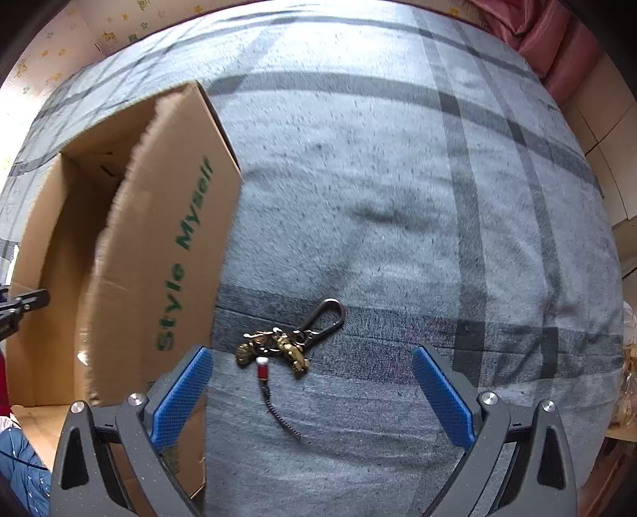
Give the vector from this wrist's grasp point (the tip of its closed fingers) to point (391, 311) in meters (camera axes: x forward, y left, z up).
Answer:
(0.044, -0.056, 0.010)

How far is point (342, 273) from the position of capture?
0.183 m

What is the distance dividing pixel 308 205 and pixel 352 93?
0.565 ft

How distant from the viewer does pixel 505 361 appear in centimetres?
14.9

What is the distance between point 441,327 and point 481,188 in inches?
5.79

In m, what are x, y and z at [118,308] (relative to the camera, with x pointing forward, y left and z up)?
(0.083, 0.087, -0.014)

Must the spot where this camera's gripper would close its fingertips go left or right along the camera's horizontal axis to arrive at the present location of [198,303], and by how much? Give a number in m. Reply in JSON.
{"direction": "left", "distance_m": 0.080}

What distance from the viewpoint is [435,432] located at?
0.476ft

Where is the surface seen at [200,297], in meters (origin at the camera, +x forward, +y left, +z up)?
(0.157, 0.078, -0.015)

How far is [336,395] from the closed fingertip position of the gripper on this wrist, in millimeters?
60

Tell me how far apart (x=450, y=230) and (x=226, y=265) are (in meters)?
0.188

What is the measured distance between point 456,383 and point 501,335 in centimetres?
13.0

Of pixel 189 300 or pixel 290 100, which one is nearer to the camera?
pixel 189 300

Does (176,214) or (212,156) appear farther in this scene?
(212,156)

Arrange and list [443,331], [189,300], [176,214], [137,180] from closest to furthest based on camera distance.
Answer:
1. [137,180]
2. [176,214]
3. [189,300]
4. [443,331]

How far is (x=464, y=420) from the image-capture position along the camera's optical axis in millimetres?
59

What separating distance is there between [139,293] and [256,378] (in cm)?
10.7

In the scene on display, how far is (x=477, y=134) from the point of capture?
8.26 inches

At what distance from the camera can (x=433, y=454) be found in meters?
0.139

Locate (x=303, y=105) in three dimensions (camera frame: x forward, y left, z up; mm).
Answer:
(229, 11, 192)

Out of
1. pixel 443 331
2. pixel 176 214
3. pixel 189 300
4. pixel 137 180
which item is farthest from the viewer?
pixel 443 331

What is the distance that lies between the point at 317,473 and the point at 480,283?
201mm

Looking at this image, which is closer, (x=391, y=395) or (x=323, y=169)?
(x=391, y=395)

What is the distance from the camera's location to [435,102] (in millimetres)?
224

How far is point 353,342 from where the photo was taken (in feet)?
0.559

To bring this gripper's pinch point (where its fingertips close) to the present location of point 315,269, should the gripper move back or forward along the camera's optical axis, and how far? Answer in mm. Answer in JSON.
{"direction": "forward", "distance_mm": 55}

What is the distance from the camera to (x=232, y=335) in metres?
0.177
